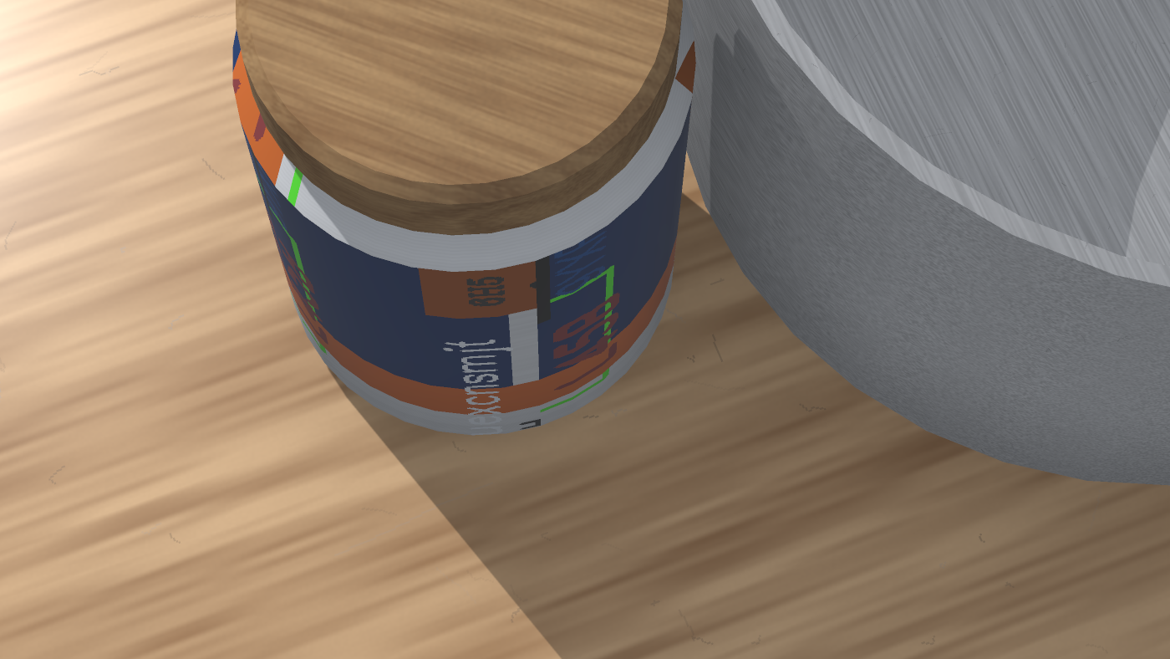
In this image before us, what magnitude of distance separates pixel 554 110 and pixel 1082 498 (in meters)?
0.139

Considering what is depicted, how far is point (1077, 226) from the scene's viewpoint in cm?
43.8

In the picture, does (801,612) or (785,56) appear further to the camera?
(801,612)

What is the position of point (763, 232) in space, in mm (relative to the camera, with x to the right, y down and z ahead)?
(30, -16, 412)

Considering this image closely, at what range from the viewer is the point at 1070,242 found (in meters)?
0.338

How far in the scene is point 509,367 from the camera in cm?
39.1

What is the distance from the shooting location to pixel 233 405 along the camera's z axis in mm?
430

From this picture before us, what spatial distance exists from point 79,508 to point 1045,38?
19.1 centimetres

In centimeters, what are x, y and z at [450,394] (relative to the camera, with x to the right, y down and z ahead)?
(-2.2, 1.1, 40.2)

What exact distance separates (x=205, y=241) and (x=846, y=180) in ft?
0.432

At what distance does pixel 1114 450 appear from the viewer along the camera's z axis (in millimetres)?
407

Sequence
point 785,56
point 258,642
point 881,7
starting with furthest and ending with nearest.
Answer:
point 881,7 → point 258,642 → point 785,56

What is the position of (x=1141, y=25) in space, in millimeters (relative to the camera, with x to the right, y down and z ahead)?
(101, -55, 451)

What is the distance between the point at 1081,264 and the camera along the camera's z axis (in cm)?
33.8

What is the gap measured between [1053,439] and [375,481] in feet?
0.377

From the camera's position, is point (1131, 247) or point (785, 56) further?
point (1131, 247)

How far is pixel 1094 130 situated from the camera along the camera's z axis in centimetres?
44.4

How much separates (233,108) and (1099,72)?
15.7 centimetres

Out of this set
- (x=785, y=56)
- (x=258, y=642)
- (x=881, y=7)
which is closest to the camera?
(x=785, y=56)

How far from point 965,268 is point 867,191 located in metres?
0.018

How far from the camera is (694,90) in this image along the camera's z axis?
417mm

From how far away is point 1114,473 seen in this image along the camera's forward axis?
421mm

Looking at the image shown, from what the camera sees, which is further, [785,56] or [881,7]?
[881,7]
